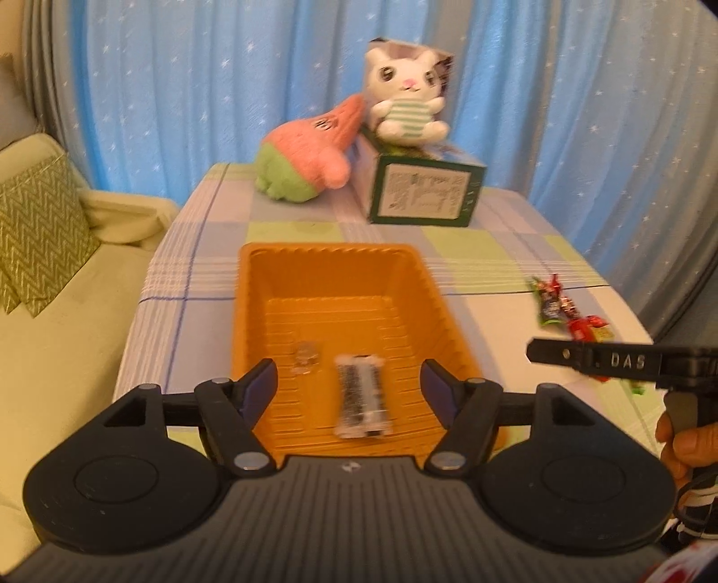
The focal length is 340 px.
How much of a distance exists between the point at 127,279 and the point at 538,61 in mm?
1266

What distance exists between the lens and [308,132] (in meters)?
0.543

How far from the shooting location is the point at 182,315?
0.359 meters

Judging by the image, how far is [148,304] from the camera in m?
0.362

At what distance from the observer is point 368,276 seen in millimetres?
414

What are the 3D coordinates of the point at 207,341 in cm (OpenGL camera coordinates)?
(-15.6, -6.4, -34.0)

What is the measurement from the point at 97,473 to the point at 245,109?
92.8cm

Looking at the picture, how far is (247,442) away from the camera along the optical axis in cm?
6.6

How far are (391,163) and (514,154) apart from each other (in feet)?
1.668

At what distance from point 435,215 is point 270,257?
330 millimetres

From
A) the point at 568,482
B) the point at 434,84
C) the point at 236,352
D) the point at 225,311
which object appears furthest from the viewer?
the point at 434,84

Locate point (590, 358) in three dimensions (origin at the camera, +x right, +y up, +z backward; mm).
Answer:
(135, -42, -149)

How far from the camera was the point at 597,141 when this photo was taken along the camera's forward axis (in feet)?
2.313

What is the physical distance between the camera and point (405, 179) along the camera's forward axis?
1.718 ft

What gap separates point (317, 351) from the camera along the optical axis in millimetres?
345

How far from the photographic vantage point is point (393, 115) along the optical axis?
19.21 inches

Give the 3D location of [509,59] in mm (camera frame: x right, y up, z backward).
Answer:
(417, 587, -657)

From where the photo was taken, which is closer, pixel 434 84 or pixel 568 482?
pixel 568 482

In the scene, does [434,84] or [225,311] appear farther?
[434,84]

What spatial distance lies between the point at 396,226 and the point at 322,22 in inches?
23.04

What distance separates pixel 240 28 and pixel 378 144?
53.7 centimetres

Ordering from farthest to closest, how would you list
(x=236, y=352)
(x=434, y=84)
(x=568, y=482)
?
1. (x=434, y=84)
2. (x=236, y=352)
3. (x=568, y=482)

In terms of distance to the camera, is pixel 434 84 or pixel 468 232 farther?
pixel 468 232
